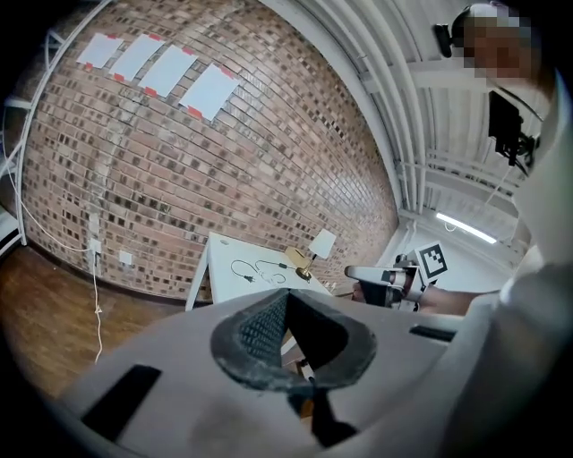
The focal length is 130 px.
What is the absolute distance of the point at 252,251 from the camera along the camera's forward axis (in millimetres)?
898

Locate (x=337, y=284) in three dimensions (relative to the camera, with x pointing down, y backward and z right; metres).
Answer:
(1.090, -2.276, 0.904)

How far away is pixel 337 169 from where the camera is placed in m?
1.173

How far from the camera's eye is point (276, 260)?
38.27 inches

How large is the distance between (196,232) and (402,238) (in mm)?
4359

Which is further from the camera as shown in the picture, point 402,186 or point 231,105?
point 402,186

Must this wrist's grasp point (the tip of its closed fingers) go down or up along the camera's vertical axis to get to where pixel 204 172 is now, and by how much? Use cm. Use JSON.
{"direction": "up", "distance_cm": 35.0}

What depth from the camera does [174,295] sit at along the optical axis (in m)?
0.810

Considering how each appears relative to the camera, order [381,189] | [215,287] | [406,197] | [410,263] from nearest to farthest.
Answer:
[410,263] < [215,287] < [381,189] < [406,197]

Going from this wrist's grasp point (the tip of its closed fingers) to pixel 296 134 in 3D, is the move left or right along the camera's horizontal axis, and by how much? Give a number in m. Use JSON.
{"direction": "right", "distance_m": 0.056}

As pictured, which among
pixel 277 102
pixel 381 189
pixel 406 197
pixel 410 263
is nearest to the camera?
pixel 410 263

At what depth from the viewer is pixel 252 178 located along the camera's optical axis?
0.824 metres

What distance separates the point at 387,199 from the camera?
2.101 meters

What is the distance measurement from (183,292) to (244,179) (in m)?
0.999

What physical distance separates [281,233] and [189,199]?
0.724 m

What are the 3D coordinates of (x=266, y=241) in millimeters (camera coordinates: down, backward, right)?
(133, -1077, -172)

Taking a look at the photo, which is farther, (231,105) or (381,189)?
(381,189)

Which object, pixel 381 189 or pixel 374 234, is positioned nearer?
pixel 381 189

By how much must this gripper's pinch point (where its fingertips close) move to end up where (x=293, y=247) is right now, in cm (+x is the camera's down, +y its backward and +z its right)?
(16.1, -115.4, 4.5)

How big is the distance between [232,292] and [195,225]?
52.2 centimetres

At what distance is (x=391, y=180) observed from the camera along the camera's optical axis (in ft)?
6.221

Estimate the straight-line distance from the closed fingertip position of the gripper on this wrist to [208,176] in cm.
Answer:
80.6

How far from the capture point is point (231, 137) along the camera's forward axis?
659 millimetres

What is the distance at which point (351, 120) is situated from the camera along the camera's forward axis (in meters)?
1.027

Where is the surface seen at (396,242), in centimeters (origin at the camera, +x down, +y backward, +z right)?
(50.5, -313.5, 299.7)

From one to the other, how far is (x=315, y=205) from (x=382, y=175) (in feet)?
4.519

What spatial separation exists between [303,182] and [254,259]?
2.242ft
